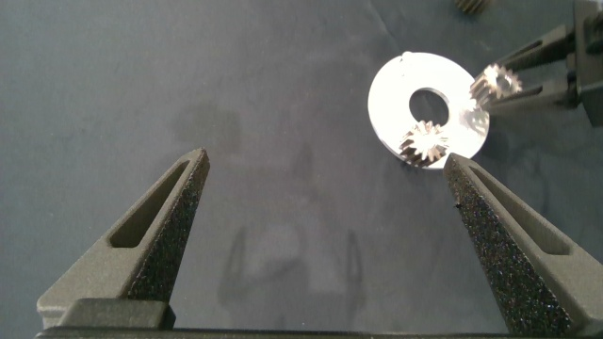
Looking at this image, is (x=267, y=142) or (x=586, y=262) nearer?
(x=586, y=262)

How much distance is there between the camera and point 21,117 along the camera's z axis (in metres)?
0.29

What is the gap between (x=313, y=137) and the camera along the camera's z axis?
0.32m

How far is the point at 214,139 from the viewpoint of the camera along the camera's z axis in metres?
0.30

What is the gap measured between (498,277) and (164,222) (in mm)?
97

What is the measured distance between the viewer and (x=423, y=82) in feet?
1.12

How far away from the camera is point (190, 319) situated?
258 millimetres

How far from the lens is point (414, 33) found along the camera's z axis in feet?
1.21

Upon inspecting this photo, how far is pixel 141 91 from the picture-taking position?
30.8 cm

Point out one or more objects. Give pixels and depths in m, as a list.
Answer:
- disc (391, 113): 0.329 m

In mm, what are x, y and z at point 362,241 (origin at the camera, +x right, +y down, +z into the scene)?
(59, 69, 293)

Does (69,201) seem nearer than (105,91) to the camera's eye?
Yes

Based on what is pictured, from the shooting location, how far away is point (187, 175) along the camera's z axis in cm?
10.1

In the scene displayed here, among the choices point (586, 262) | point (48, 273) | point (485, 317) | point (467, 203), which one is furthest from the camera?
point (485, 317)

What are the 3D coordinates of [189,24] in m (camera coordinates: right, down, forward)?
(-0.123, -0.159, 0.335)

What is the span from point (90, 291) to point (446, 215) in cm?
31.2

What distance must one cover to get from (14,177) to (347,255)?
0.31 m

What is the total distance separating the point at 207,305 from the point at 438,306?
0.21 meters
